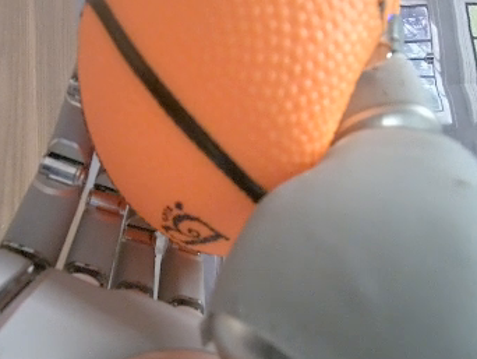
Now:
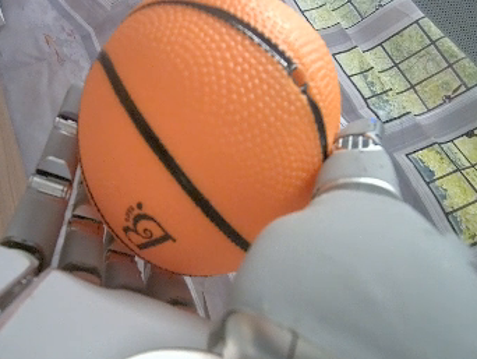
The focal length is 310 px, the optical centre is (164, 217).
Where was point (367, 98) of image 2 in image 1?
out of view
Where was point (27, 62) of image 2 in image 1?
out of view
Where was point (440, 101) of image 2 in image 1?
out of view
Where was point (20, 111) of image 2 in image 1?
out of view
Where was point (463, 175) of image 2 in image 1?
out of view
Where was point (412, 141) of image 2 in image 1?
out of view
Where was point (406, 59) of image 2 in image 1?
out of view
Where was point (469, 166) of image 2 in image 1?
out of view
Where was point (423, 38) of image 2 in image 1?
out of view
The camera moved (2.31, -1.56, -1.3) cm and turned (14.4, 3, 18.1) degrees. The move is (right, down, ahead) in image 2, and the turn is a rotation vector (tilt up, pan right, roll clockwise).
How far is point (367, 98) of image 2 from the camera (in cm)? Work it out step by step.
Same point in image 1: out of view, so can't triangulate
Depth ≈ 58.0 cm
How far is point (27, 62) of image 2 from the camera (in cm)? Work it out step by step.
Same point in image 1: out of view, so can't triangulate
Depth ≈ 66.6 cm
